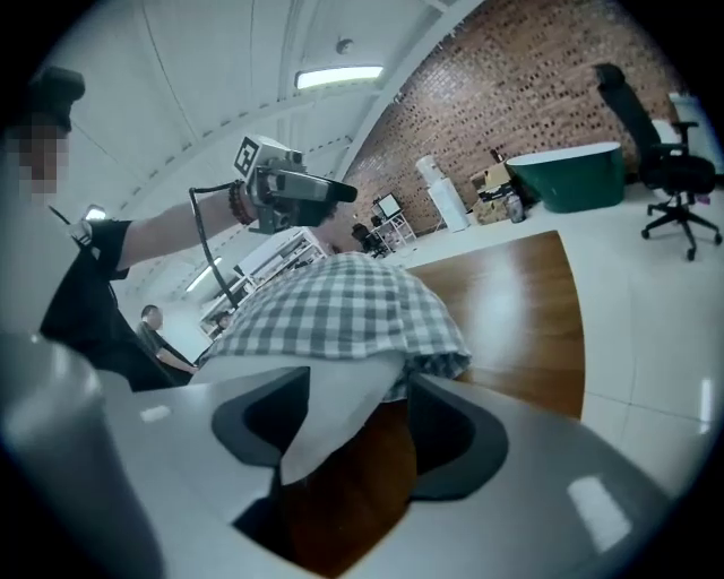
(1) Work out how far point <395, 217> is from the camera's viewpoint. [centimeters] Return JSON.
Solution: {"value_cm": 359.7}
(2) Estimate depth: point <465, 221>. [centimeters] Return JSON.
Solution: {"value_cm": 234.2}
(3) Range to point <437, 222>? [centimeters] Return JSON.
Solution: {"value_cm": 315.4}
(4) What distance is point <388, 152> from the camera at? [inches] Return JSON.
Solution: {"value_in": 112.0}
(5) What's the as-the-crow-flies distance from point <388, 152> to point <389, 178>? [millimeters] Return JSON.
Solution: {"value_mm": 556}
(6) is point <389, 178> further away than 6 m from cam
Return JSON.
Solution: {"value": false}
